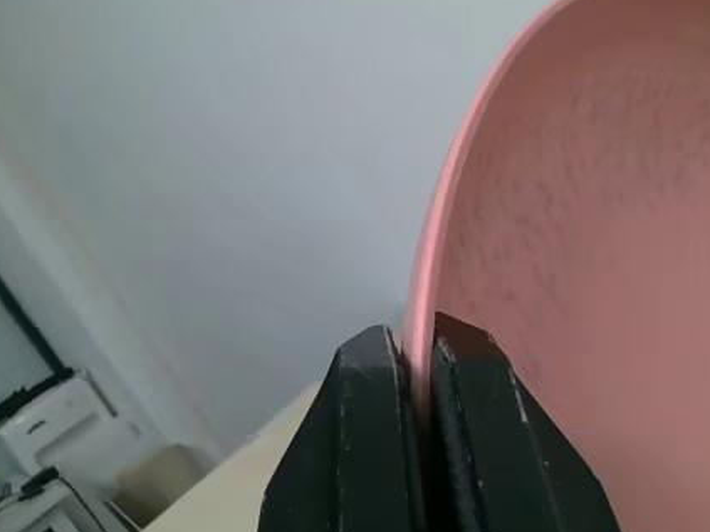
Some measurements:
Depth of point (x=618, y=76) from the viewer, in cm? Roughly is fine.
14 centimetres

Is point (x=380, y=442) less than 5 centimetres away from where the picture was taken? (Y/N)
N

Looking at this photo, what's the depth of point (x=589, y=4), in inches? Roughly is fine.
5 inches

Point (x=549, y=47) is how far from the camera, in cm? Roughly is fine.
12 centimetres

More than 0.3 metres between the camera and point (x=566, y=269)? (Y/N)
N

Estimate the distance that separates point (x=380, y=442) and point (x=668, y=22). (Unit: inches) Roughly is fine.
5 inches

